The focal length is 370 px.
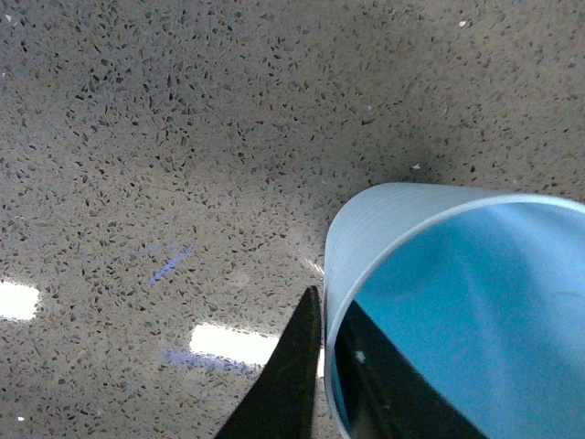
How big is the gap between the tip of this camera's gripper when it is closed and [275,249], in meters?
0.061

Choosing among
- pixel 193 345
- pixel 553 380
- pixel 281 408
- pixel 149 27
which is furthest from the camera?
pixel 193 345

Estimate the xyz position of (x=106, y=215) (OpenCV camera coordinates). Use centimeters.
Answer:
(-7.6, -0.4, 14.9)

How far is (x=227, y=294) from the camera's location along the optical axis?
0.161 metres

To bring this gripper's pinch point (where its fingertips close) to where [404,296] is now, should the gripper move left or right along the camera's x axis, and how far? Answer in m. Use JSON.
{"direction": "right", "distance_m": 0.041}

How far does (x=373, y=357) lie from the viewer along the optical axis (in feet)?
0.236

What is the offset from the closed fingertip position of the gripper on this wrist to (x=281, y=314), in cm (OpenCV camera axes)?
(-1.4, 1.9, 6.4)

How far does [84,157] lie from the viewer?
0.144 metres

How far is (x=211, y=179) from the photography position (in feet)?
0.496

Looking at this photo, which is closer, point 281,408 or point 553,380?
point 281,408

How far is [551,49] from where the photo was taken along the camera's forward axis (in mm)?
157

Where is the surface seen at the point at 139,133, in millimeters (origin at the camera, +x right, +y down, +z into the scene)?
(-61, -36, 145)

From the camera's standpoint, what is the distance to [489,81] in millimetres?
156

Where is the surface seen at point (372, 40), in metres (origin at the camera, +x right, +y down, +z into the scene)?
(0.033, -0.075, 0.148)

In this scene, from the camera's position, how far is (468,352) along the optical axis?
0.125m

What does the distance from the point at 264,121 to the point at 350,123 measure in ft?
0.118

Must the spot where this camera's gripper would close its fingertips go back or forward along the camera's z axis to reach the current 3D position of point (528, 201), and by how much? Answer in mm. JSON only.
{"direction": "back", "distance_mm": 31}

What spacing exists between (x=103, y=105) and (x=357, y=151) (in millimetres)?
104

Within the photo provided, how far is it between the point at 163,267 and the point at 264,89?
86 millimetres

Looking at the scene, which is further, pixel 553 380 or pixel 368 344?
pixel 553 380

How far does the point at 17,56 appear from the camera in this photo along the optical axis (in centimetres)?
13.5

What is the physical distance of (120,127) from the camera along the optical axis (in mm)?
144

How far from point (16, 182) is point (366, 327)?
0.478ft

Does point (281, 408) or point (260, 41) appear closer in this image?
point (281, 408)

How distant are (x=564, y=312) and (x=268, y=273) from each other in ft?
0.347

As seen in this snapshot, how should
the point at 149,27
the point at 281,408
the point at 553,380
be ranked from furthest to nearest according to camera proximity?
the point at 149,27 → the point at 553,380 → the point at 281,408

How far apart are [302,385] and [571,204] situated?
6.5 centimetres
